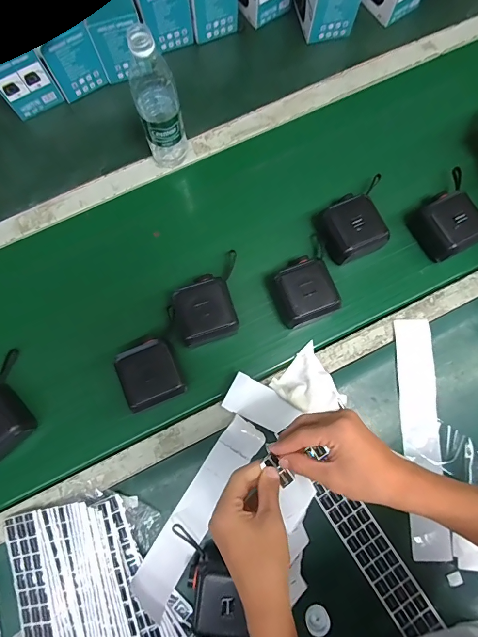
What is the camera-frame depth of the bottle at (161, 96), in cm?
53.9
